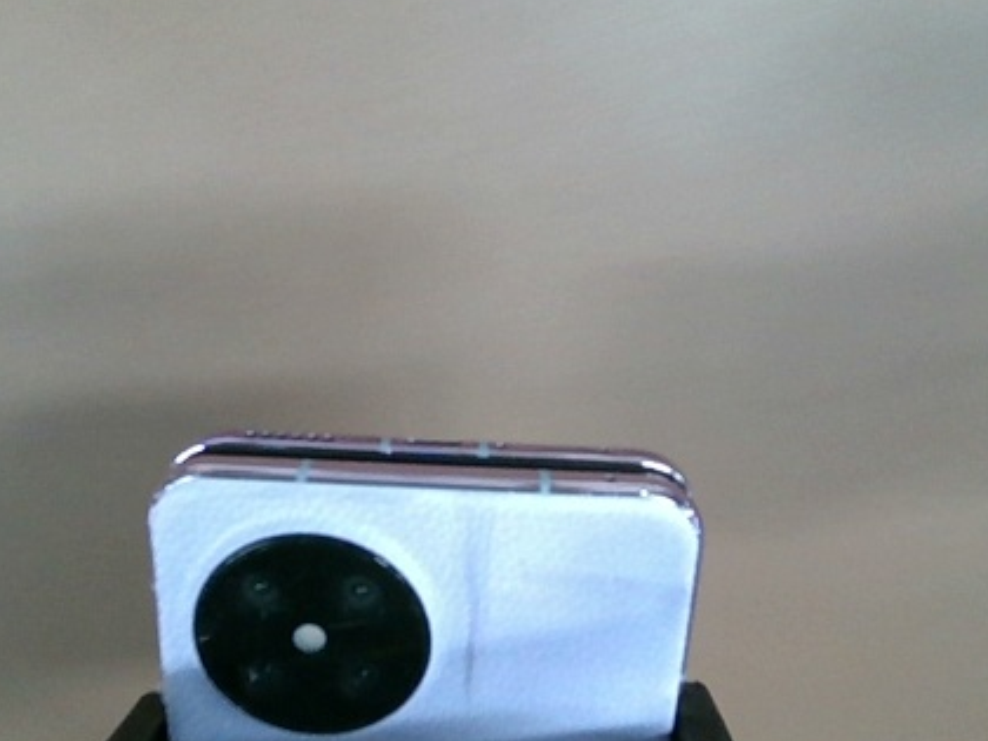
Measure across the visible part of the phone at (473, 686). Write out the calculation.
Real span ≈ 7.1 cm
Edge pixels: (163, 686), (678, 686)
Span in pixels = 678 - 163 = 515 px
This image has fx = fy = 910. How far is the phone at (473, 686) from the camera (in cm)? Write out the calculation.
Depth = focal length * real span / span in pixels = 910 * 7.1 / 515 = 12.5 cm
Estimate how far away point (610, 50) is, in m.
0.261
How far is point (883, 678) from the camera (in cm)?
32.2
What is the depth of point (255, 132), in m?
0.258
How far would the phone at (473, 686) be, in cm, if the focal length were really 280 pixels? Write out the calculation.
Depth = focal length * real span / span in pixels = 280 * 7.1 / 515 = 3.9 cm
